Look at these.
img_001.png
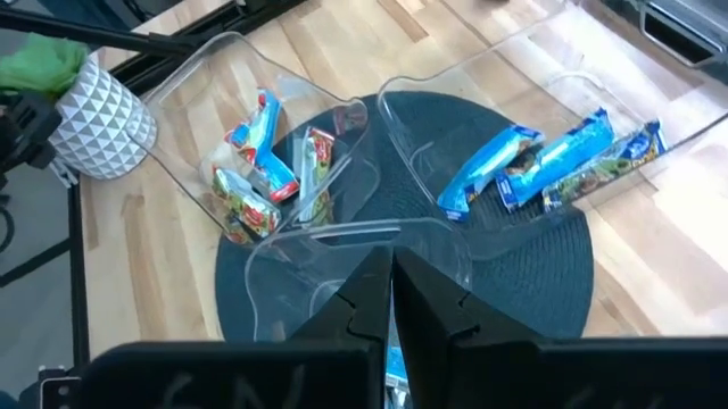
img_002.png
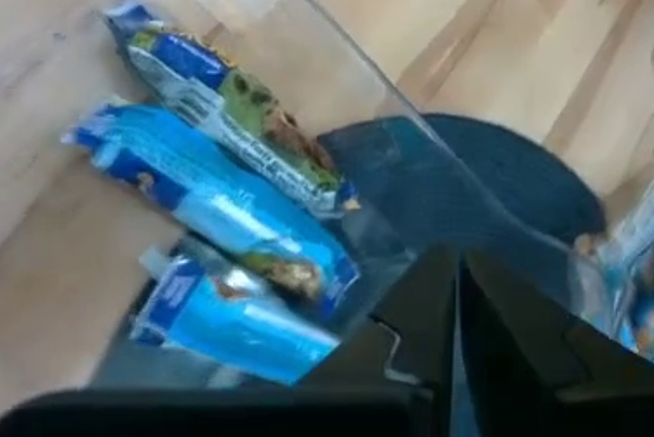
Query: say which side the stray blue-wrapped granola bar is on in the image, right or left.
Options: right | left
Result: left
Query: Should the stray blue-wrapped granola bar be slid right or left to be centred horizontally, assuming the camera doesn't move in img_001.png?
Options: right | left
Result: left
